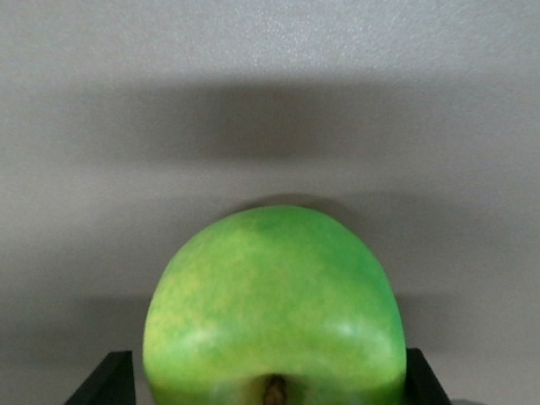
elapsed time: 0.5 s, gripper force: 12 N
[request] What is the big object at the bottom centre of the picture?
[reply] A green apple
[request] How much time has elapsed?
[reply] The elapsed time is 0.5 s.
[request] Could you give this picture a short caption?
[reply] Green apple against a grey surface
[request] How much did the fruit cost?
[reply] I can't tell the price of the fruit from a photo.
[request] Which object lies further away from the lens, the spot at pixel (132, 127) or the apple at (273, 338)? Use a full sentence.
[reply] Of the spot at pixel (132, 127) and the apple at (273, 338), the more remote from the camera is the spot at pixel (132, 127).
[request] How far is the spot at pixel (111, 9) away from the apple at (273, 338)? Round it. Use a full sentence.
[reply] distance from the spot at pixel (111, 9) to the apple at (273, 338) is roughly 13 centimetres
